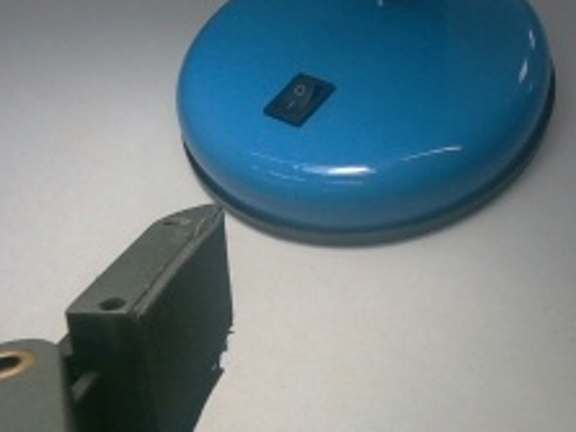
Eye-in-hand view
Give the depth of the point at (435,179) relative to the camera. Measure in inches. Format: JSON Answer: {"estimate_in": 7}
i need the depth for the black rocker switch near (298,97)
Measure in inches. Format: JSON Answer: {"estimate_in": 8}
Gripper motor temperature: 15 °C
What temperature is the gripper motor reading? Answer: The gripper motor temperature reads 15 °C.
I want to know how far the point at (27,135) is from the black rocker switch near (298,97). Measure in inches. Format: JSON Answer: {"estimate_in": 5}
In the actual world, the point at (520,402) is how far from the point at (435,179)? Measure in inches. Format: JSON Answer: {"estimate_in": 3}
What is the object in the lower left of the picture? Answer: A dark gripper finger
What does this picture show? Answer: A dark gripper finger reaches in from the lower left near a round, glossy blue base with a black rocker switch, on a pale surface.
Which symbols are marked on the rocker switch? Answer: A circle and a line
